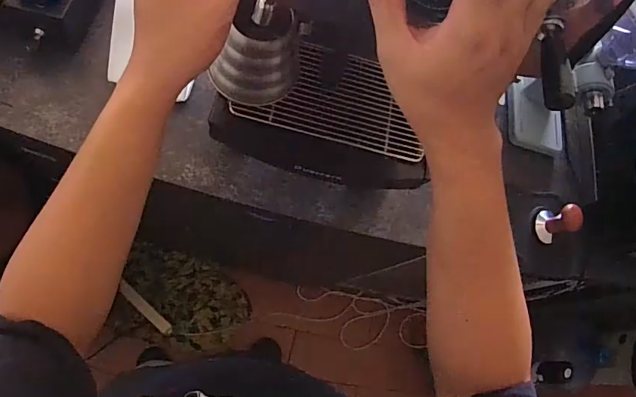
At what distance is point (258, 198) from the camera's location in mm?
648

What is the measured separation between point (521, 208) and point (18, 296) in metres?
0.732

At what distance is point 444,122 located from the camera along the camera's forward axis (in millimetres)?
263

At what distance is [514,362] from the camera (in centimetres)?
34.1

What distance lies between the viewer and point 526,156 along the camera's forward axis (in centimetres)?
77.5

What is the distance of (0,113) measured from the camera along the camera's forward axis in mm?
577

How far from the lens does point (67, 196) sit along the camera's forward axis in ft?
0.953

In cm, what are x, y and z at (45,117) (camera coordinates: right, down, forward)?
(-40.1, -10.7, 59.3)

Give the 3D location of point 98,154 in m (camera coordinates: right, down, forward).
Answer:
(-0.145, -0.026, 0.283)

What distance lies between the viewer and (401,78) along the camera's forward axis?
0.854ft

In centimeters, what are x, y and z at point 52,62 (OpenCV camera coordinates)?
(-40.0, -19.5, 59.6)

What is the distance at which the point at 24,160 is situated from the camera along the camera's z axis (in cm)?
68.2

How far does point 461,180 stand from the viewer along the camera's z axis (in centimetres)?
28.4
